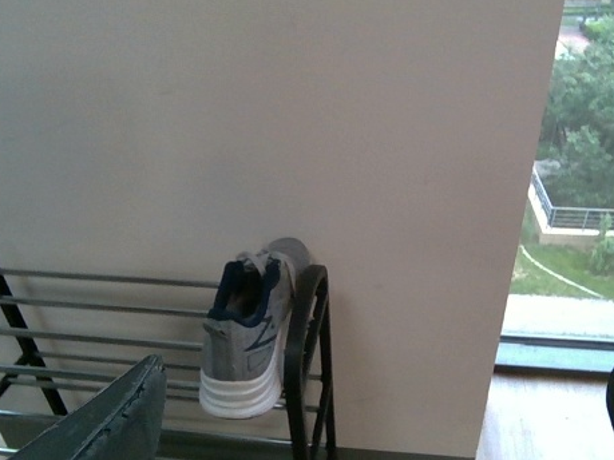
Measured left/right from the fingertips, the sneaker sits 10.3 centimeters left.
The along-axis distance from the fingertips to the sneaker works out to 33.5 centimeters.
